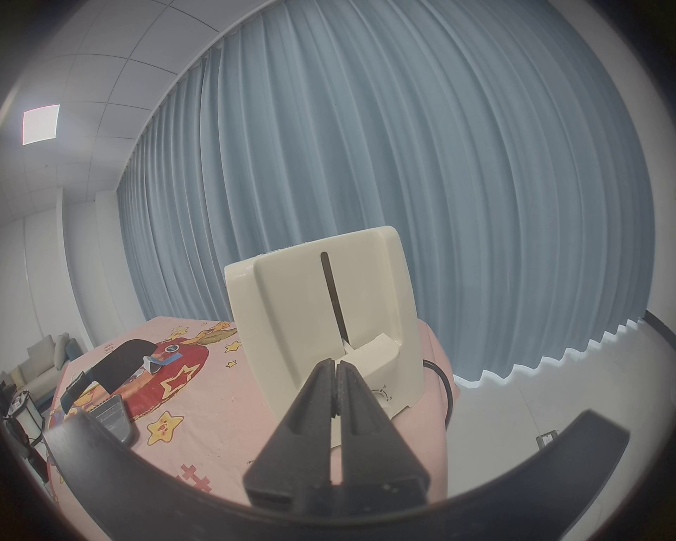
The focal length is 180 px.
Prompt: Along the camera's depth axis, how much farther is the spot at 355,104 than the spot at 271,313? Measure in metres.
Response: 0.517m

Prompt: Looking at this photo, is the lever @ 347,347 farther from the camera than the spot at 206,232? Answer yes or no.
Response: no

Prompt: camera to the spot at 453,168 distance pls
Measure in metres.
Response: 0.603m

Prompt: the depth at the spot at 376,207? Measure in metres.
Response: 0.716m

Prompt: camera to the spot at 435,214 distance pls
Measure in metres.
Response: 0.666m

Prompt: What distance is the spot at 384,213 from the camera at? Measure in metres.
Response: 0.711m

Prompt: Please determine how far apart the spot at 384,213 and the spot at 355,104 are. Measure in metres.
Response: 0.498m

